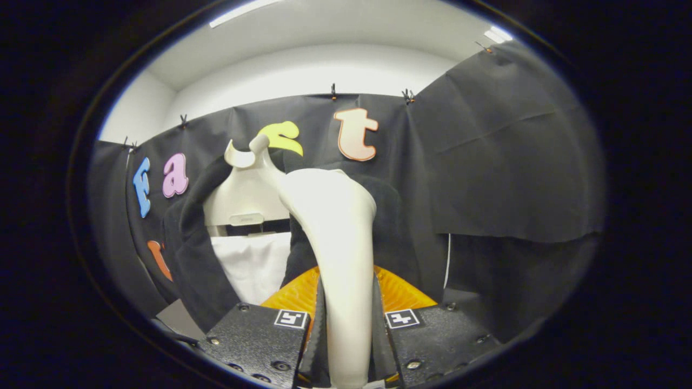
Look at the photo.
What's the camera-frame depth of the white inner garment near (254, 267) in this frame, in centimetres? 15.1 centimetres
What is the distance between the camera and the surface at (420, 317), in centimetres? 6.0 centimetres
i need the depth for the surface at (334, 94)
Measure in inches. 26.5 inches
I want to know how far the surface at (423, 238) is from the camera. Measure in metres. 0.706 metres
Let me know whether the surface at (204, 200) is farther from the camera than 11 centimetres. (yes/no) yes
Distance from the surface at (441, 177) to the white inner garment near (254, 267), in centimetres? 73.3 centimetres
